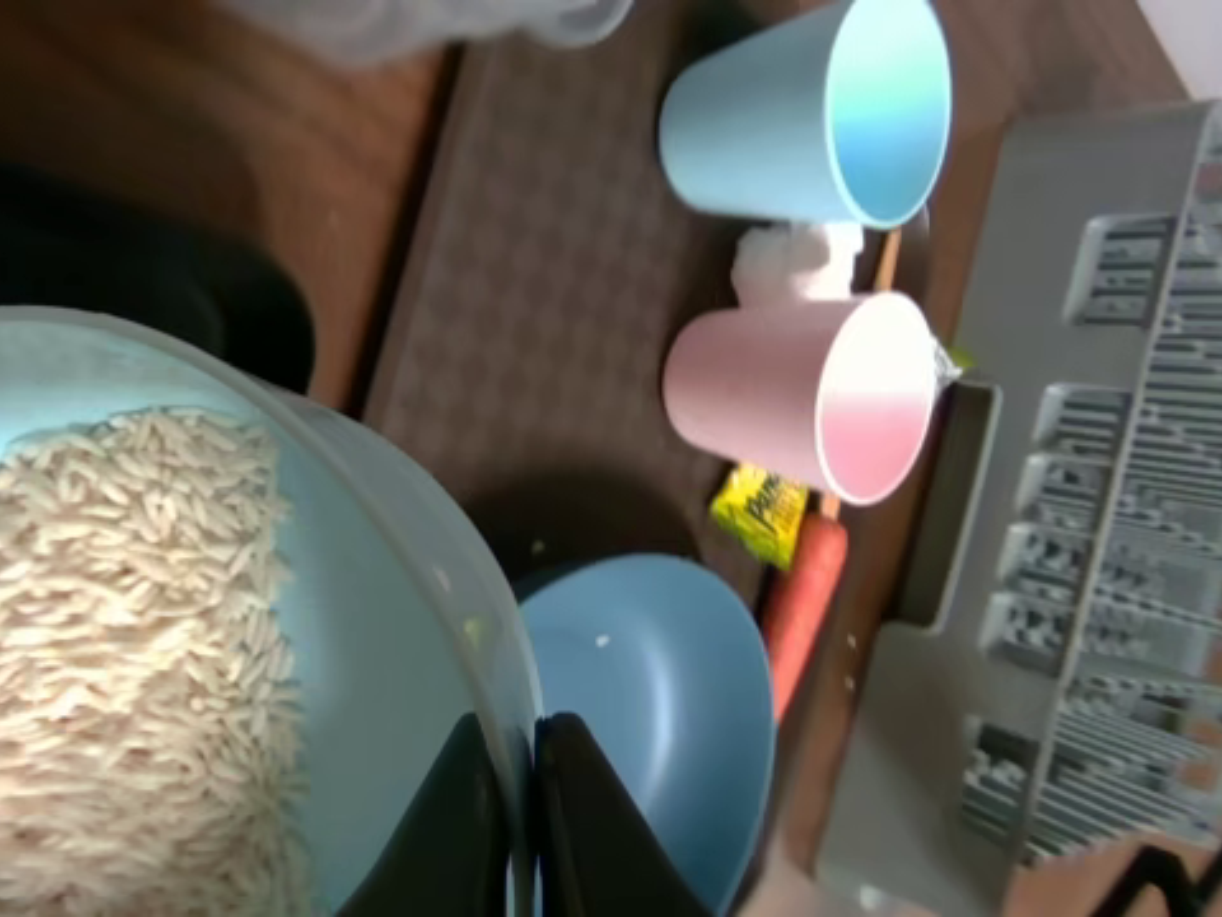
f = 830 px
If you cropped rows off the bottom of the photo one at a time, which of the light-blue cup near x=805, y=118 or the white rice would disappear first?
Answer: The white rice
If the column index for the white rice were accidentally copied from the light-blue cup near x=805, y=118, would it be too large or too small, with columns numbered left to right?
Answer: Too large
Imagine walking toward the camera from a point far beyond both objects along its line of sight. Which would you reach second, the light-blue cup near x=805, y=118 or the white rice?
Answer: The white rice
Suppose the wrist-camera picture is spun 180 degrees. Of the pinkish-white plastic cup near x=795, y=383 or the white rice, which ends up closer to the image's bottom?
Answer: The pinkish-white plastic cup
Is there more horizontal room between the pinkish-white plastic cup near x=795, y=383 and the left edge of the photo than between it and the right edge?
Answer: Yes
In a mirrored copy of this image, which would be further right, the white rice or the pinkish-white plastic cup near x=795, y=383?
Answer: The white rice
